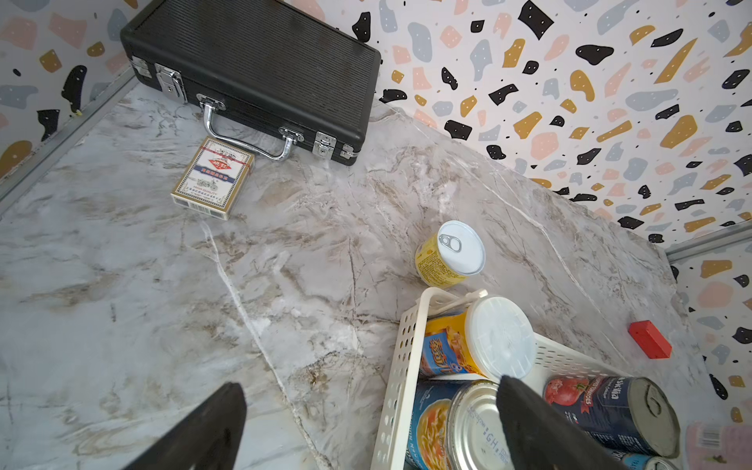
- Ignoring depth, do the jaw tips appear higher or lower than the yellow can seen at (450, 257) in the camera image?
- In the camera image, the jaw tips appear lower than the yellow can seen at (450, 257).
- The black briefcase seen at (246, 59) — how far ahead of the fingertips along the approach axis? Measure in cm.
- That'd be 35 centimeters.
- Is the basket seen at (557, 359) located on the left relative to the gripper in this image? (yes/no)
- no
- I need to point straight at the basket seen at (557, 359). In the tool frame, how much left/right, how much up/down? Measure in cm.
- To center the basket seen at (557, 359) on the tool axis, the gripper moves 24 centimeters to the right and 19 centimeters down.
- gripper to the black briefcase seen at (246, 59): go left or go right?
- I'm going with left.
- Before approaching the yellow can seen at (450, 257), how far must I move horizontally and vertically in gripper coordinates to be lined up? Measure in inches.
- To center the yellow can seen at (450, 257) on the tool axis, the gripper moves 4 inches to the right and 3 inches down.
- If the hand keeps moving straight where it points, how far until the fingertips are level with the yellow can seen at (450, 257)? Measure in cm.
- Approximately 23 centimeters.
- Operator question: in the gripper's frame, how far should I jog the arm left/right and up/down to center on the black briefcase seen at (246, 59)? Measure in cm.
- You'd move 16 centimeters to the left and 13 centimeters up.
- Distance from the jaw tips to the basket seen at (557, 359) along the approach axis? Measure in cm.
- Still 18 centimeters.
